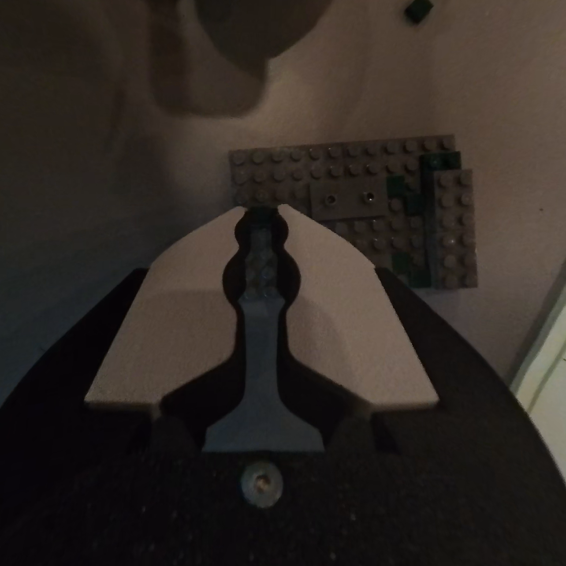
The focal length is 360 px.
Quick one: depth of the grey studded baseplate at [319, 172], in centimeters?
Around 14.5 cm.
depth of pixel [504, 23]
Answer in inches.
Around 5.7 in.
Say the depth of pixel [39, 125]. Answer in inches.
Around 5.3 in.
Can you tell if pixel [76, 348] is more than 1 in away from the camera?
Yes.
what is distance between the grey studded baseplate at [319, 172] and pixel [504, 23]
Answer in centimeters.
Around 10.3 cm.
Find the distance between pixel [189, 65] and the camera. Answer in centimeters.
Around 13.5 cm.
